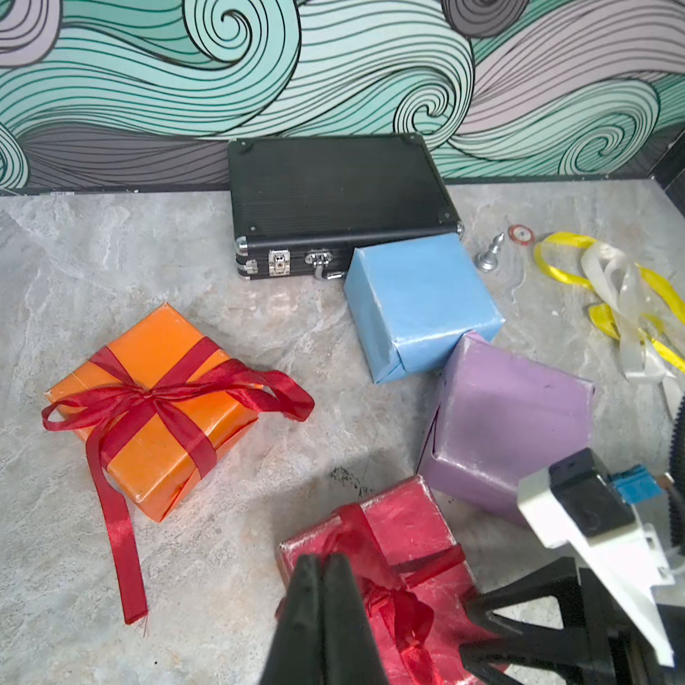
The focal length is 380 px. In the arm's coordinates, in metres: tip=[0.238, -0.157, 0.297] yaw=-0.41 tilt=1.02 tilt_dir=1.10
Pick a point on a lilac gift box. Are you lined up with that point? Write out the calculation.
Lilac gift box: pixel (514, 407)
Where the gripper would land, going straight down: (289, 592)
Gap right in the picture ≈ 0.203 m
Gap up in the picture ≈ 0.136 m
Picture right, in the arm's axes = (cos(yaw), sin(yaw)) = (cos(-0.41), sin(-0.41)) = (0.917, -0.399)
Picture up, in the arm's axes = (-sin(yaw), cos(yaw)) = (0.399, 0.917)
Move = gap right * picture right + gap up * picture up = 0.203 * (0.917, -0.399) + 0.136 * (0.399, 0.917) = (0.240, 0.044) m
New position = tip + move = (0.238, -0.157) + (0.240, 0.044) = (0.478, -0.113) m
Distance to move = sqrt(0.240^2 + 0.044^2) = 0.244 m
Lined up (within 0.02 m)? 0.244 >= 0.02, so no
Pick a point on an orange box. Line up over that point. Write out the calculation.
Orange box: pixel (152, 469)
Where the gripper would land, going straight down: (289, 592)
Gap right in the picture ≈ -0.115 m
Gap up in the picture ≈ 0.079 m
Picture right, in the arm's axes = (cos(yaw), sin(yaw)) = (cos(-0.41), sin(-0.41)) = (0.917, -0.399)
Picture up, in the arm's axes = (-sin(yaw), cos(yaw)) = (0.399, 0.917)
Move = gap right * picture right + gap up * picture up = -0.115 * (0.917, -0.399) + 0.079 * (0.399, 0.917) = (-0.074, 0.118) m
New position = tip + move = (0.238, -0.157) + (-0.074, 0.118) = (0.164, -0.039) m
Distance to move = sqrt((-0.074)^2 + 0.118^2) = 0.139 m
Lined up to begin with (within 0.02 m)? 0.139 >= 0.02, so no
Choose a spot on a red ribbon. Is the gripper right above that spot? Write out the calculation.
Red ribbon: pixel (117, 407)
Where the gripper would land, going straight down: (289, 592)
Gap right in the picture ≈ -0.151 m
Gap up in the picture ≈ 0.125 m
Picture right, in the arm's axes = (cos(yaw), sin(yaw)) = (cos(-0.41), sin(-0.41)) = (0.917, -0.399)
Picture up, in the arm's axes = (-sin(yaw), cos(yaw)) = (0.399, 0.917)
Move = gap right * picture right + gap up * picture up = -0.151 * (0.917, -0.399) + 0.125 * (0.399, 0.917) = (-0.089, 0.175) m
New position = tip + move = (0.238, -0.157) + (-0.089, 0.175) = (0.149, 0.018) m
Distance to move = sqrt((-0.089)^2 + 0.175^2) = 0.196 m
Lined up (within 0.02 m)? 0.196 >= 0.02, so no
